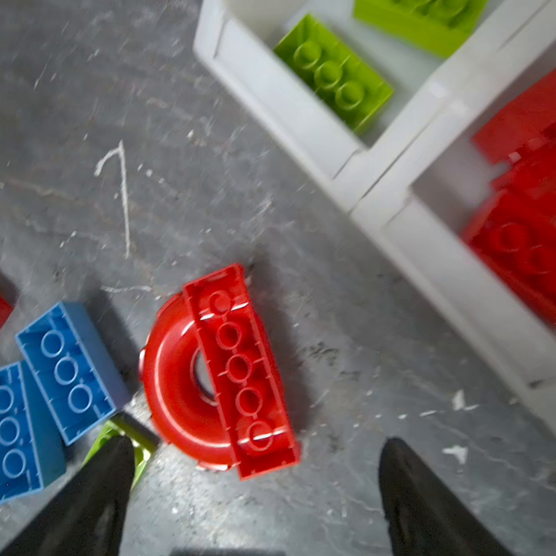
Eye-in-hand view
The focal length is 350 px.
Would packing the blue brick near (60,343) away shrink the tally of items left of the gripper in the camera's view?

yes

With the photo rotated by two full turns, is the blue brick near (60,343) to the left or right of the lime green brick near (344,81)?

left

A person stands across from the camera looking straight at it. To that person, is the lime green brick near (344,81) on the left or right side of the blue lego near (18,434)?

left

